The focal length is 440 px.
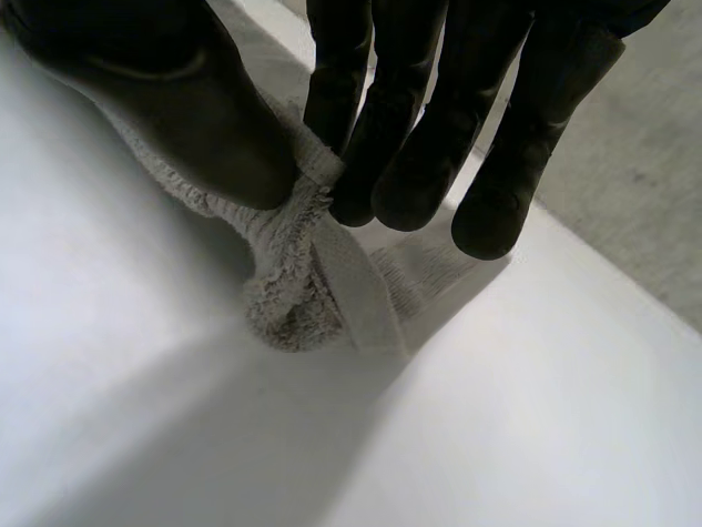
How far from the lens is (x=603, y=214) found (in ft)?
1.954

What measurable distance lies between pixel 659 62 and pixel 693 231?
212 mm

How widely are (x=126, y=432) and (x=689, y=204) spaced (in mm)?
646

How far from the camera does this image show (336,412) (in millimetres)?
269

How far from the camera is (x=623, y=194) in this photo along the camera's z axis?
22.66 inches

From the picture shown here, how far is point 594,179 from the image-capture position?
0.587 meters

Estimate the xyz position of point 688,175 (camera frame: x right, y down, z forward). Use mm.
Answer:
(414, -108, 534)

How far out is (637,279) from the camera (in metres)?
0.601

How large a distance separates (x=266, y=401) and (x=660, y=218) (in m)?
0.562

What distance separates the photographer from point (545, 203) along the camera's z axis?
0.628 m

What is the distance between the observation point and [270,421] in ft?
0.821

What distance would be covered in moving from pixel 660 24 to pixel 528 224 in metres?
0.269

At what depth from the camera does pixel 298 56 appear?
60.9 centimetres

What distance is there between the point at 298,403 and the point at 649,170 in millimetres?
542

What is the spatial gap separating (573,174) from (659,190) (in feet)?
0.333

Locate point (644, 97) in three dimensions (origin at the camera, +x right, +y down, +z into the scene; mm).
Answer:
(360, -204, 530)

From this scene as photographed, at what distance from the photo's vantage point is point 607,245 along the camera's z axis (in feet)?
1.987

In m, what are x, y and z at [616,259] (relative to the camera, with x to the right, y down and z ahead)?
(0.368, -0.006, 0.605)
